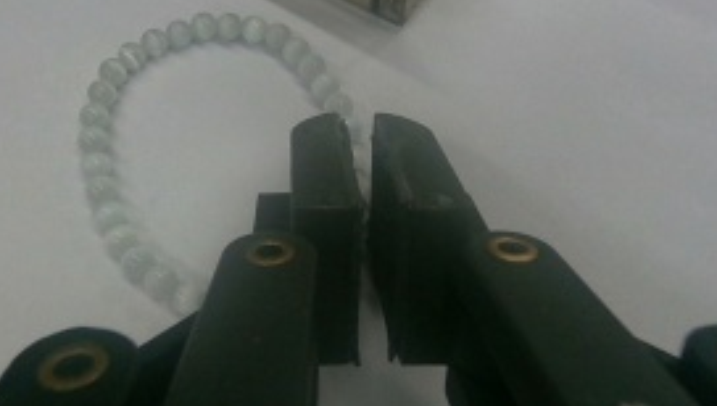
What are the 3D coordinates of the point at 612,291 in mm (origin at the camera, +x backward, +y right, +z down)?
(-108, 46, 16)

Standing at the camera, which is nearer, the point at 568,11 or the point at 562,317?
the point at 562,317

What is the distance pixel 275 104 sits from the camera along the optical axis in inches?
4.73

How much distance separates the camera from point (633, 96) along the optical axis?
0.125 meters

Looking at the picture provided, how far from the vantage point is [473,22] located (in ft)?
0.428

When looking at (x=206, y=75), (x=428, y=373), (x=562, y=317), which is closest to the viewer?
(x=562, y=317)

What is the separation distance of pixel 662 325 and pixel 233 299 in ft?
0.264

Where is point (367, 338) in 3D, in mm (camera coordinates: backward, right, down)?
(-96, 1, 22)

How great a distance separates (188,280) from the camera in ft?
0.341

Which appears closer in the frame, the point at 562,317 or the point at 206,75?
the point at 562,317

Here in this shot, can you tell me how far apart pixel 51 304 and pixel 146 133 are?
38 mm

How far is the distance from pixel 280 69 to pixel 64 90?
0.048 meters

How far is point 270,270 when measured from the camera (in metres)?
0.069

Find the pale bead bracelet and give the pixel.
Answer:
(151, 135)

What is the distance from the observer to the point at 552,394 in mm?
54

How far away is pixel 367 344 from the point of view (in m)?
0.096

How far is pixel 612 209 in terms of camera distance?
0.376 ft

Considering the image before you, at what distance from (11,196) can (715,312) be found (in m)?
0.135
